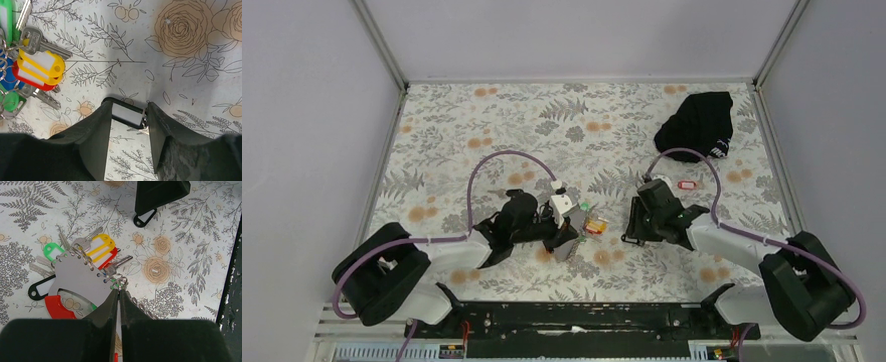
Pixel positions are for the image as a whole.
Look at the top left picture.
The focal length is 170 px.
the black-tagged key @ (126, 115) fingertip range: 13mm.
